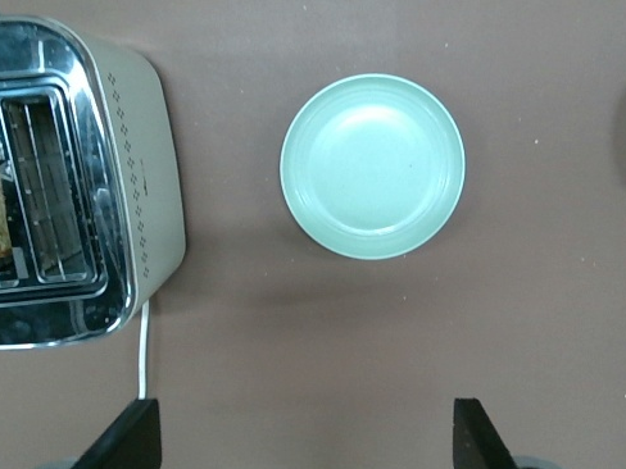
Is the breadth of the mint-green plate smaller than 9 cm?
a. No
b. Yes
a. No
